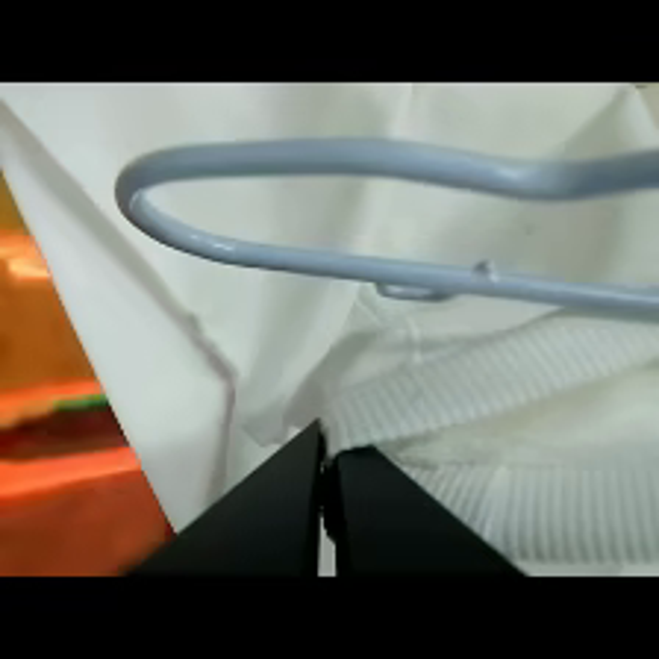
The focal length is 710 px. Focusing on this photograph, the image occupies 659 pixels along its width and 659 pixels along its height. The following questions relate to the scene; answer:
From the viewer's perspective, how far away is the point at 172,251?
316mm

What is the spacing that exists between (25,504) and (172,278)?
11.6cm

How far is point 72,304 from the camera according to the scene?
30.1cm

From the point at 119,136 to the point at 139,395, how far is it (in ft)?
0.370

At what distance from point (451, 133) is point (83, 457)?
239 mm

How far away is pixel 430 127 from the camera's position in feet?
1.176

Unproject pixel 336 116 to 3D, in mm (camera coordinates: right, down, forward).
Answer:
(14, -108, 338)

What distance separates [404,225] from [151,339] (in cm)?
14.1

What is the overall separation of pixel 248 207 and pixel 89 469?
13.8cm

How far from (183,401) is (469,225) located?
0.576ft

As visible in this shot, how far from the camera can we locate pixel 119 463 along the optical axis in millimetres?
315

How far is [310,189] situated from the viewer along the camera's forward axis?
0.341 m

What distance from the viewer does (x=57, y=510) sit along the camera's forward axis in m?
0.307

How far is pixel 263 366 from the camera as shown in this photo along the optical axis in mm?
339

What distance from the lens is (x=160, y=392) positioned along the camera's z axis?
32.0 cm

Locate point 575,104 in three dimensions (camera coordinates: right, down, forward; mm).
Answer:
(147, -130, 388)

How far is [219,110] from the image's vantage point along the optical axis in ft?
1.040

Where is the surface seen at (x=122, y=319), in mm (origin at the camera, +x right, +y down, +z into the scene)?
(-81, -10, 310)
